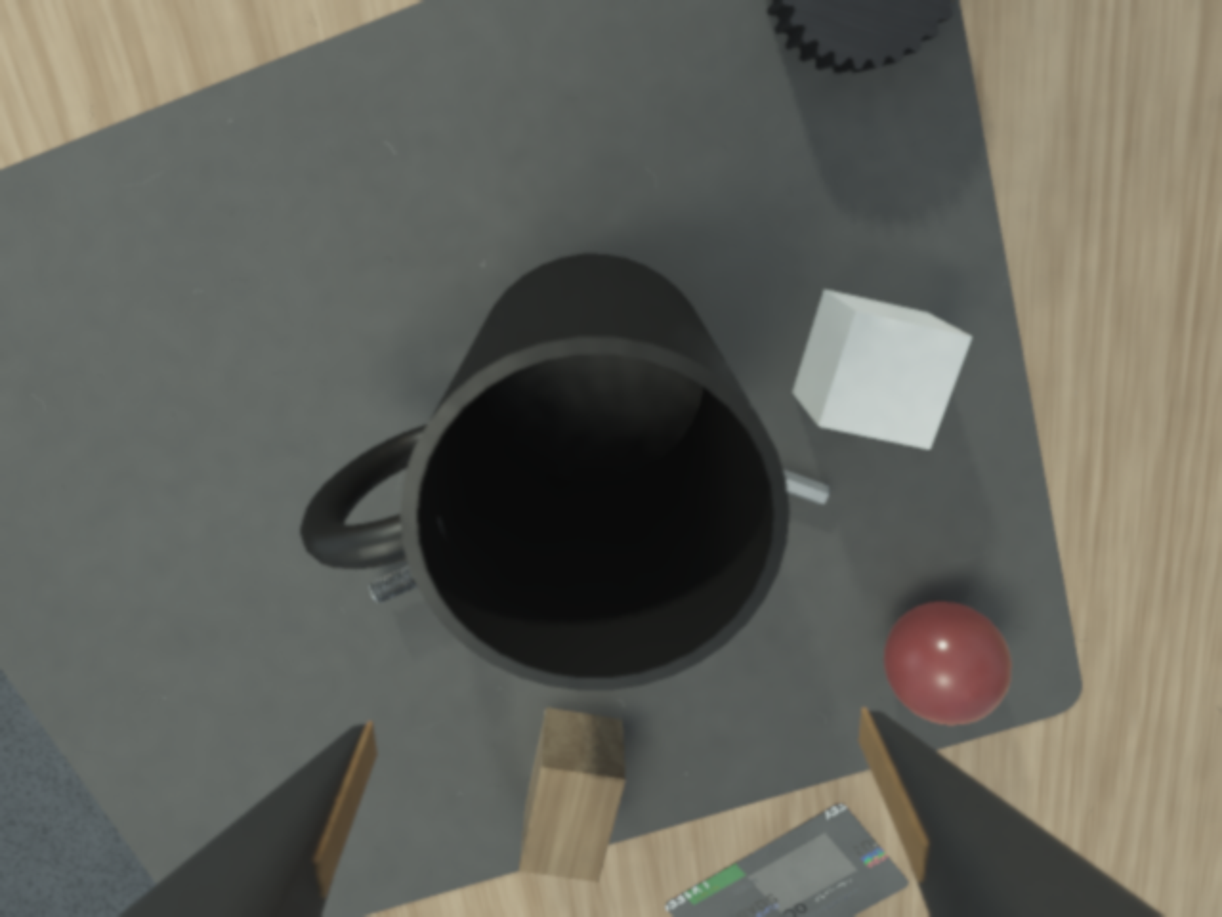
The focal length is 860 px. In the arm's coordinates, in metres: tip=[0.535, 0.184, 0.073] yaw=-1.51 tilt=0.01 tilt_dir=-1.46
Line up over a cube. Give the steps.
Cube: pixel (879, 369)
Where the gripper would land: (603, 424)
Offset right in the image: about 0.077 m
Offset up in the image: about 0.023 m
Image right, in the arm's axes = (cos(yaw), sin(yaw)) = (cos(-1.51), sin(-1.51)) = (0.061, -0.998)
Image up, in the arm's axes = (-sin(yaw), cos(yaw)) = (0.998, 0.061)
Move = offset right * image right + offset up * image up = 0.077 * (0.061, -0.998) + 0.023 * (0.998, 0.061) = (0.028, -0.075) m
Target = tip + move = (0.535, 0.184) + (0.028, -0.075) = (0.563, 0.109) m
Length of the move = sqrt(0.028^2 + (-0.075)^2) = 0.080 m
Lined up before moving (within 0.02 m)? 0.080 >= 0.02, so no
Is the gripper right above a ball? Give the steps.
Ball: pixel (948, 663)
Where the gripper would land: (603, 424)
Offset right in the image: about 0.106 m
Offset up in the image: about -0.072 m
Image right, in the arm's axes = (cos(yaw), sin(yaw)) = (cos(-1.51), sin(-1.51)) = (0.061, -0.998)
Image up, in the arm's axes = (-sin(yaw), cos(yaw)) = (0.998, 0.061)
Move = offset right * image right + offset up * image up = 0.106 * (0.061, -0.998) + (-0.072) * (0.998, 0.061) = (-0.065, -0.110) m
Target = tip + move = (0.535, 0.184) + (-0.065, -0.110) = (0.470, 0.074) m
Length of the move = sqrt((-0.065)^2 + (-0.110)^2) = 0.128 m
Lined up (within 0.02 m)? 0.128 >= 0.02, so no
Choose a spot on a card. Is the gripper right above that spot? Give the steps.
Card: pixel (800, 875)
Where the gripper would land: (603, 424)
Offset right in the image: about 0.075 m
Offset up in the image: about -0.195 m
Image right, in the arm's axes = (cos(yaw), sin(yaw)) = (cos(-1.51), sin(-1.51)) = (0.061, -0.998)
Image up, in the arm's axes = (-sin(yaw), cos(yaw)) = (0.998, 0.061)
Move = offset right * image right + offset up * image up = 0.075 * (0.061, -0.998) + (-0.195) * (0.998, 0.061) = (-0.190, -0.087) m
Target = tip + move = (0.535, 0.184) + (-0.190, -0.087) = (0.345, 0.097) m
Length of the move = sqrt((-0.190)^2 + (-0.087)^2) = 0.209 m
Lined up (within 0.02 m)? 0.209 >= 0.02, so no
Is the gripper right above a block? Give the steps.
Block: pixel (573, 795)
Where the gripper would land: (603, 424)
Offset right in the image: about -0.012 m
Offset up in the image: about -0.120 m
Image right, in the arm's axes = (cos(yaw), sin(yaw)) = (cos(-1.51), sin(-1.51)) = (0.061, -0.998)
Image up, in the arm's axes = (-sin(yaw), cos(yaw)) = (0.998, 0.061)
Move = offset right * image right + offset up * image up = -0.012 * (0.061, -0.998) + (-0.120) * (0.998, 0.061) = (-0.120, 0.005) m
Target = tip + move = (0.535, 0.184) + (-0.120, 0.005) = (0.415, 0.189) m
Length of the move = sqrt((-0.120)^2 + 0.005^2) = 0.120 m
Lined up (within 0.02 m)? 0.120 >= 0.02, so no
